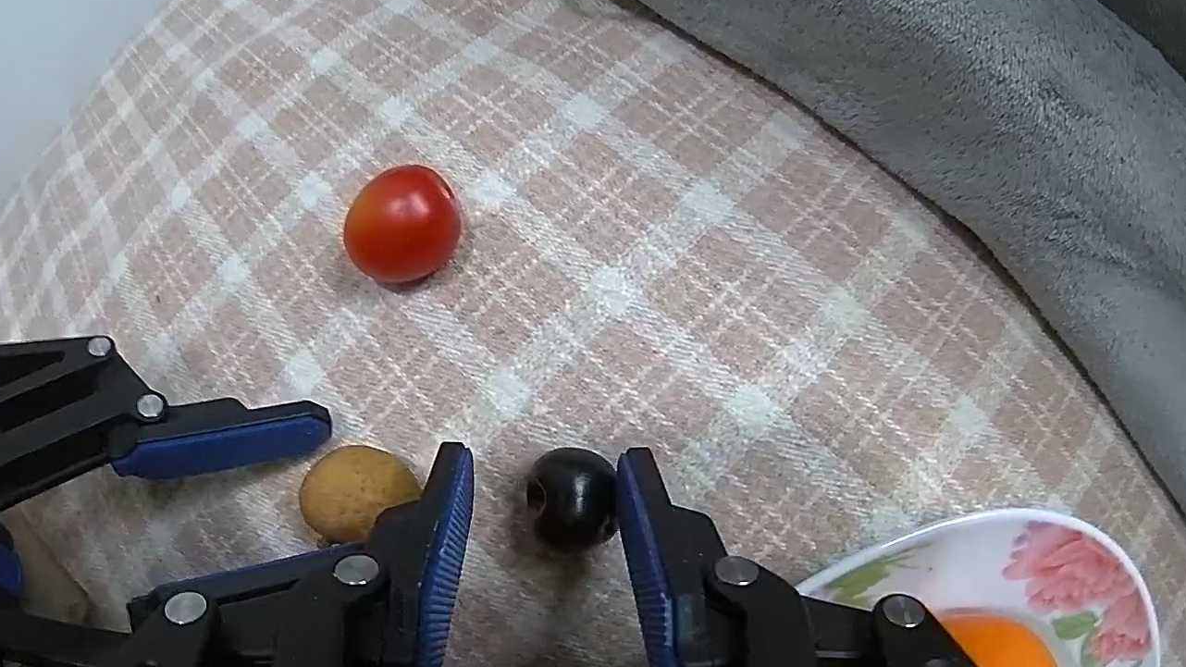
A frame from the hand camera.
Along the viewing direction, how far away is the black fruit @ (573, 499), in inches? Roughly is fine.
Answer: 5in
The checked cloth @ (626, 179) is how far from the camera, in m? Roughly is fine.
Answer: 0.16m
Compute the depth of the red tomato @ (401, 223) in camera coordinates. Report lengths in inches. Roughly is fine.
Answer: 6in
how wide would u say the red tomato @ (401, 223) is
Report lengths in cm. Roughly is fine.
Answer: 3cm
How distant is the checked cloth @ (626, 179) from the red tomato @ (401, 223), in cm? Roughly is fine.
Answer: 6cm
